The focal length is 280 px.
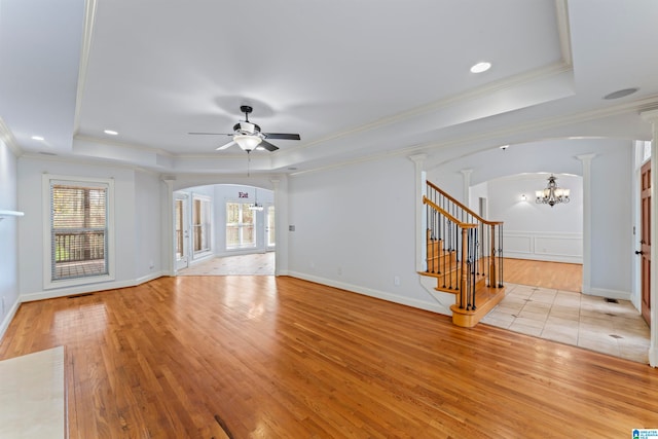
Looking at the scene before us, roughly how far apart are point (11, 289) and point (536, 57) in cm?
689

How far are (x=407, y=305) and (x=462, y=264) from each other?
111cm

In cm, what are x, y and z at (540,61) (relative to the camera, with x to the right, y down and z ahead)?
(180, -135, 239)

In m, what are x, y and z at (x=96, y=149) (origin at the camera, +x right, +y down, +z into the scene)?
(-3.83, -1.15, 4.62)

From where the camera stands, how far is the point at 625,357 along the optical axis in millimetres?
2764

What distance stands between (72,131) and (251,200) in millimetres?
7326

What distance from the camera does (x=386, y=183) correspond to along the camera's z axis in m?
4.67

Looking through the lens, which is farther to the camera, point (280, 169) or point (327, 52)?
point (280, 169)

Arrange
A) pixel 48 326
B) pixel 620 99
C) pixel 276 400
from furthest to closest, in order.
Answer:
pixel 48 326
pixel 620 99
pixel 276 400

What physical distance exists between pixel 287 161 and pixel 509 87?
3.75 metres

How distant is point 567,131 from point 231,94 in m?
3.64

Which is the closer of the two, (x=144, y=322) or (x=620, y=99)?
(x=620, y=99)

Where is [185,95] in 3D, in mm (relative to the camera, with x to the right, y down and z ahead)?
(-1552, -1346, 3035)

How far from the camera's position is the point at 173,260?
6.52 meters

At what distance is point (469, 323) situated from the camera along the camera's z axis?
3533 mm

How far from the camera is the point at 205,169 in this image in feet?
19.5

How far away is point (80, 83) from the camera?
249 cm

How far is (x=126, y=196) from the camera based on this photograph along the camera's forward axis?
5.55m

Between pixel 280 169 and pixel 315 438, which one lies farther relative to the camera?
pixel 280 169

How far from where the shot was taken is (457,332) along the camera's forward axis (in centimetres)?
339

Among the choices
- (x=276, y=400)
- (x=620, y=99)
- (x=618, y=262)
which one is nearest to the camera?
(x=276, y=400)

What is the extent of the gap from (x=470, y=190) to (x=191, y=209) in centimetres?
786

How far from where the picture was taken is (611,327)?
3.47 meters
